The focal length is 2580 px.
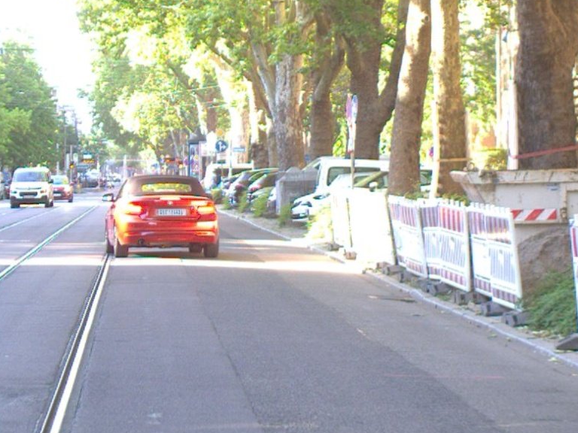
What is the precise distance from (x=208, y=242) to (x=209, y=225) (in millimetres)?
375

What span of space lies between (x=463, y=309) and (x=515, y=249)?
8.15 feet

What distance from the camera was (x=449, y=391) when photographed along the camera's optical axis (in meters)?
18.2

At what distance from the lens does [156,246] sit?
4366 cm

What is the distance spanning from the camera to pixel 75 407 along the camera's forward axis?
54.8 feet

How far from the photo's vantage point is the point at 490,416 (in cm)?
1637

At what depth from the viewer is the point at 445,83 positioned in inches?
2260

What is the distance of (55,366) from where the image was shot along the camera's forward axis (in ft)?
65.0

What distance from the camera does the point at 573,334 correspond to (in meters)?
23.9

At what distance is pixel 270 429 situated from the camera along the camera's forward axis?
49.8 feet

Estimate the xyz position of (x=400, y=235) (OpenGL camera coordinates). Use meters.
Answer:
(1.70, -0.29, -39.42)

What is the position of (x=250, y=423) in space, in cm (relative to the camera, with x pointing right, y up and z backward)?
(-23, -123, -1543)

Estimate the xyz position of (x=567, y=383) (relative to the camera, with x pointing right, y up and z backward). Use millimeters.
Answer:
(2043, -1222, -19081)

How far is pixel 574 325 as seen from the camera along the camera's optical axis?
24.1m
